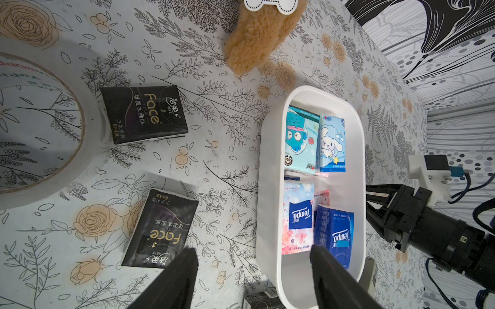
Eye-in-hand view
Q: What about the tissue packet at pixel [330, 159], within 40 cm of the jaw tips? (Y/N)
A: Y
Q: wrist view, fingers at the white storage box at pixel [294, 280], up or down?
A: down
Q: Please report the left/right offset of the white storage box at pixel [294, 280] from the gripper.
A: 5.5 cm to the right
Q: side-to-side offset of the black packet at pixel [160, 233] from fingertips
A: 8.3 cm to the left
Q: how far do I still have to push forward to be even with the black packet at pixel [160, 233]
A: approximately 5.1 cm
